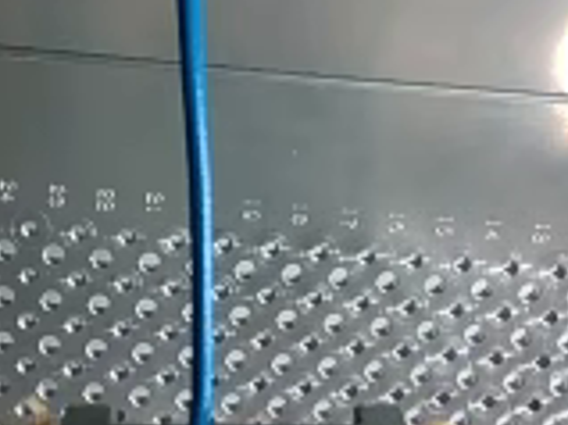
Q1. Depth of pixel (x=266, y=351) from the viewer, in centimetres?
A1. around 45.5 centimetres

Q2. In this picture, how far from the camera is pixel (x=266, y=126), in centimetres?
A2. around 43.4 centimetres

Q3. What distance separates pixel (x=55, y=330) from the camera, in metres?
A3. around 0.446 metres

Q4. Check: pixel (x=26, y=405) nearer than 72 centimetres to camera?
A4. yes

